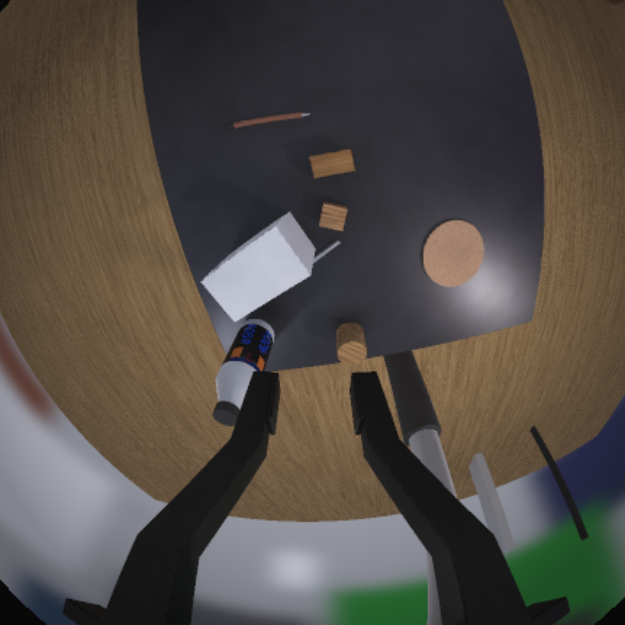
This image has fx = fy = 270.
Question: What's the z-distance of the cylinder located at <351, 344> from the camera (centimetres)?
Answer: about 35.7 cm

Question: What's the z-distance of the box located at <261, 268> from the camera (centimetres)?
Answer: about 26.1 cm

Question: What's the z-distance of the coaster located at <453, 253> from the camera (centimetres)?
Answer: about 33.1 cm

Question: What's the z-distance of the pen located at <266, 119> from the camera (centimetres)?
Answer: about 25.8 cm

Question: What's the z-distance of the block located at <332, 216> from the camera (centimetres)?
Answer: about 30.0 cm

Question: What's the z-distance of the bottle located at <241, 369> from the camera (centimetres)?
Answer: about 30.8 cm

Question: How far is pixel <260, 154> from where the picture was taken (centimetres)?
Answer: about 28.7 cm

